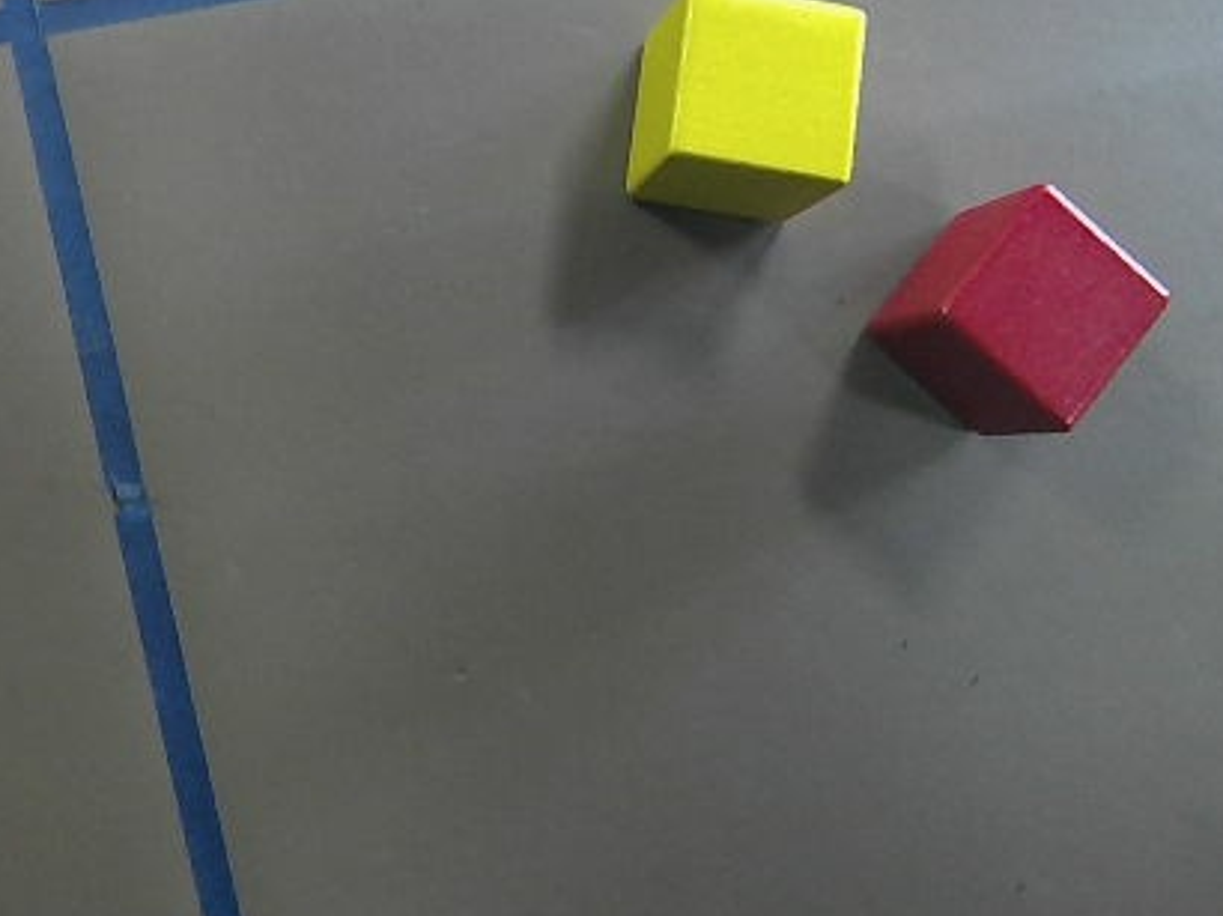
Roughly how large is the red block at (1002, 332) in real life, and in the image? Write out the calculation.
Actual size ~ 6.5 cm
Edge pixels: (940, 402), (1098, 227)
Apparent size = sqrt((1098 - 940)**2 + (402 - 227)**2) = 236 px
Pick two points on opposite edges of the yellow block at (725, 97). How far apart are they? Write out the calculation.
Actual size ~ 6.1 cm
Edge pixels: (638, 87), (854, 114)
Apparent size = sqrt((854 - 638)**2 + (114 - 87)**2) = 218 px
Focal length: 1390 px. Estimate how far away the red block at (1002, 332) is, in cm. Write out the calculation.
Distance from the camera = focal length * actual size / apparent size = 1390 * 6.5 / 236 = 38.3 cm
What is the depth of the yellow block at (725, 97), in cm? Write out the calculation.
Distance from the camera = focal length * actual size / apparent size = 1390 * 6.1 / 218 = 38.9 cm
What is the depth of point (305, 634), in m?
0.379
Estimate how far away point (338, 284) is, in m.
0.390
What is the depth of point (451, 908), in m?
0.377
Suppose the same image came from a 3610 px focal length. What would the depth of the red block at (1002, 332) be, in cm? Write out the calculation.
Distance from the camera = focal length * actual size / apparent size = 3610 * 6.5 / 236 = 99.4 cm
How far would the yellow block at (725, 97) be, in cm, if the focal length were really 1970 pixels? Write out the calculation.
Distance from the camera = focal length * actual size / apparent size = 1970 * 6.1 / 218 = 55.1 cm
